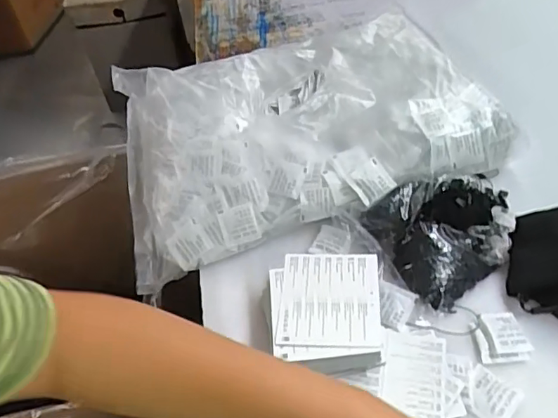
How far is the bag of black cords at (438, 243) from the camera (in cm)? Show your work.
Edges: (398, 273), (506, 191)
Physical span ~ 13.9 cm
Apparent span = sqrt((506 - 398)**2 + (273 - 191)**2) = 136 px
Focal length ~ 510 px
Depth = focal length * physical span / apparent span = 510 * 13.9 / 136 = 52.1 cm
